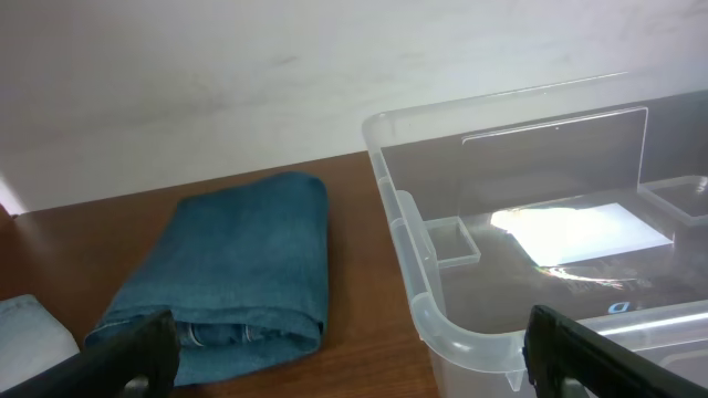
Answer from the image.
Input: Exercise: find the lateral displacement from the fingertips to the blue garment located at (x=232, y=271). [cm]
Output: Left 10.8 centimetres.
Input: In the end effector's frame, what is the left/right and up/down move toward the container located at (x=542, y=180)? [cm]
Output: Right 20.6 centimetres / down 8.1 centimetres.
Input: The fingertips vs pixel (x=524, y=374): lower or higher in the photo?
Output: Higher.
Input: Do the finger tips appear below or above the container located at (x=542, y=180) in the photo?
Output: Below.
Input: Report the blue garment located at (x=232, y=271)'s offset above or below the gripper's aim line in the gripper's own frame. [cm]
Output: Down 12.4 centimetres.
